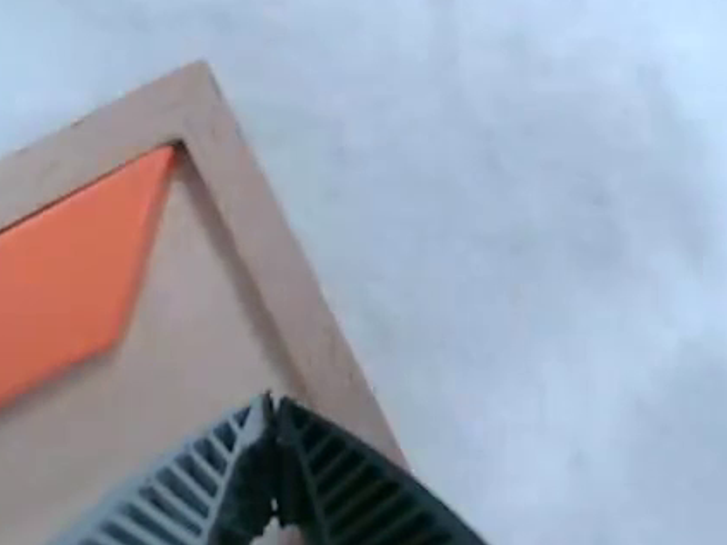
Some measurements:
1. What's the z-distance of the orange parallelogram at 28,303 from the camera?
11.9 cm
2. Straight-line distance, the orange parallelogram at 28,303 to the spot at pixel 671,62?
10.9 cm
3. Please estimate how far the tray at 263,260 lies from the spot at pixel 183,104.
2.8 cm
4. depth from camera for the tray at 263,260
12.6 cm
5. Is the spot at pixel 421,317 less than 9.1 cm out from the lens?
no
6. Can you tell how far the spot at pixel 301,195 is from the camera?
12.6 cm
